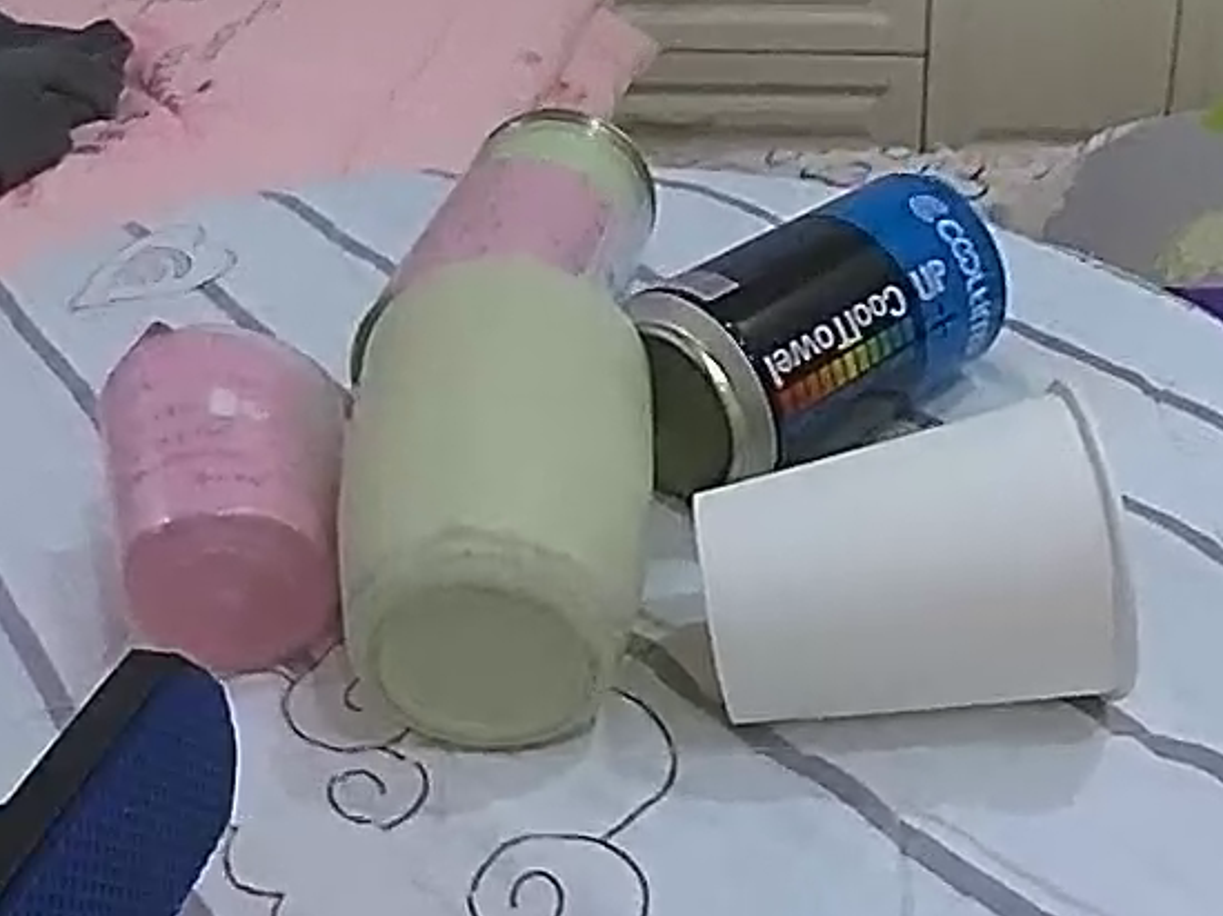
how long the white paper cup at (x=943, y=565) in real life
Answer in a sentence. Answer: Along its longest axis, the white paper cup at (x=943, y=565) measures 8.5 cm.
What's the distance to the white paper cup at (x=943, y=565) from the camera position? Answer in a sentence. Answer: The white paper cup at (x=943, y=565) is at a depth of 27.1 cm.
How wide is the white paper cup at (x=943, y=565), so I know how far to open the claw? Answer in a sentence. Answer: Width-wise, the white paper cup at (x=943, y=565) comes in at 5.7 cm.
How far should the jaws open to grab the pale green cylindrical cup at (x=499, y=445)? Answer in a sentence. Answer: The real width of the pale green cylindrical cup at (x=499, y=445) is roughly 6.9 cm.
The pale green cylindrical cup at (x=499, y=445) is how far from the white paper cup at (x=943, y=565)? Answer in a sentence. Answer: A straight line from the white paper cup at (x=943, y=565) to the pale green cylindrical cup at (x=499, y=445) would be 9.9 cm long.
